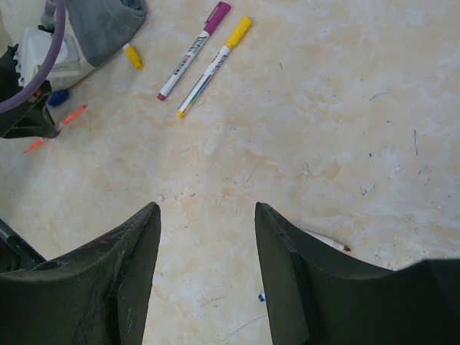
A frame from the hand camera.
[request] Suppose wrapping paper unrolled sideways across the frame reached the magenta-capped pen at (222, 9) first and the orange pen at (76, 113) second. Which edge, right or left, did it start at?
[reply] right
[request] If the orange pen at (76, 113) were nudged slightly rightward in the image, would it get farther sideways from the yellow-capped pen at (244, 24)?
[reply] no
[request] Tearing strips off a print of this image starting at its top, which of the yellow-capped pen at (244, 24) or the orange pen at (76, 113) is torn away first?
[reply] the yellow-capped pen
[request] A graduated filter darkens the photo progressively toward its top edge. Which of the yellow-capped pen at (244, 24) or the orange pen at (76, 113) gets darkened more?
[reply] the yellow-capped pen
